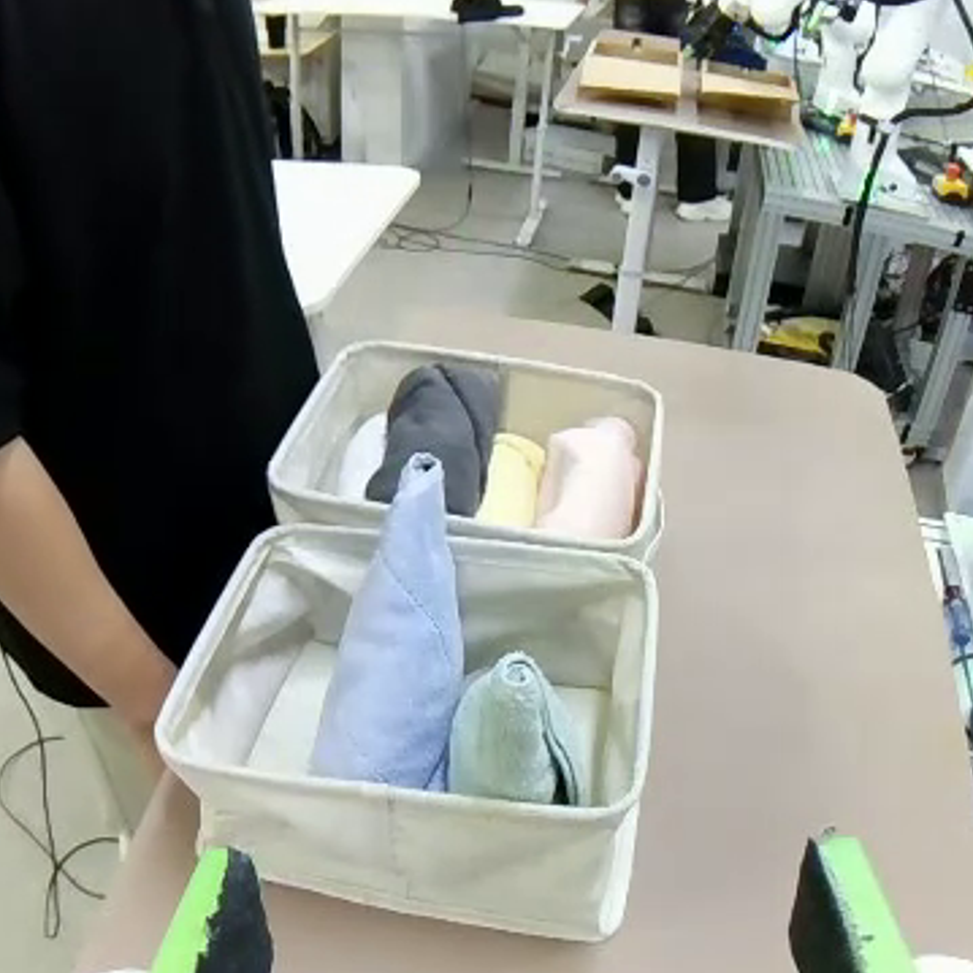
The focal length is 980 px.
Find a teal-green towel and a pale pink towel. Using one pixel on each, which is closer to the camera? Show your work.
Teal-green towel: pixel (513, 738), depth ≈ 51.6 cm
Pale pink towel: pixel (592, 483), depth ≈ 76.6 cm
Comparison: 51.6 < 76.6
Answer: teal-green towel
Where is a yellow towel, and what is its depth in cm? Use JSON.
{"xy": [519, 462], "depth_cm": 83.1}
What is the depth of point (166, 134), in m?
0.542
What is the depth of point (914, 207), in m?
2.084
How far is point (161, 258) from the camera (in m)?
0.579
